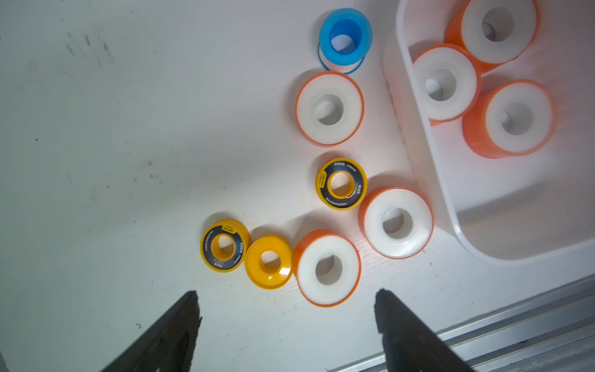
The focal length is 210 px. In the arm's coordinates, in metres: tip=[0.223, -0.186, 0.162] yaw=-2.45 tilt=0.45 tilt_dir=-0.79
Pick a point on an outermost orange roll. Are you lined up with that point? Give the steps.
Outermost orange roll: at (511, 120)
Spot straight below the gripper: (300, 225)
Gap right in the image ≈ 0.219 m
Gap up in the image ≈ 0.107 m
Image right, in the arm's axes = (cos(yaw), sin(yaw)) = (cos(-2.45), sin(-2.45)) = (-0.770, -0.638)
Image up, in the arm's axes = (-sin(yaw), cos(yaw)) = (0.638, -0.770)
Move = gap right × image right + gap up × image up = 0.219 × (-0.770, -0.638) + 0.107 × (0.638, -0.770) = (-0.100, -0.222) m
New position = tip + move = (0.223, -0.186) + (-0.100, -0.222) = (0.123, -0.408) m
Length of the move = √((-0.100)² + (-0.222)²) = 0.243 m
Lined up (within 0.02 m)? 0.243 ≥ 0.02, so no
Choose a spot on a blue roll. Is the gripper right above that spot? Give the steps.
Blue roll: at (345, 22)
Spot straight below the gripper: (300, 225)
Gap right in the image ≈ 0.050 m
Gap up in the image ≈ 0.206 m
Image right, in the arm's axes = (cos(yaw), sin(yaw)) = (cos(-2.45), sin(-2.45)) = (-0.770, -0.638)
Image up, in the arm's axes = (-sin(yaw), cos(yaw)) = (0.638, -0.770)
Move = gap right × image right + gap up × image up = 0.050 × (-0.770, -0.638) + 0.206 × (0.638, -0.770) = (0.093, -0.191) m
New position = tip + move = (0.223, -0.186) + (0.093, -0.191) = (0.316, -0.377) m
Length of the move = √(0.093² + (-0.191)²) = 0.212 m
Lined up (within 0.02 m)? 0.212 ≥ 0.02, so no
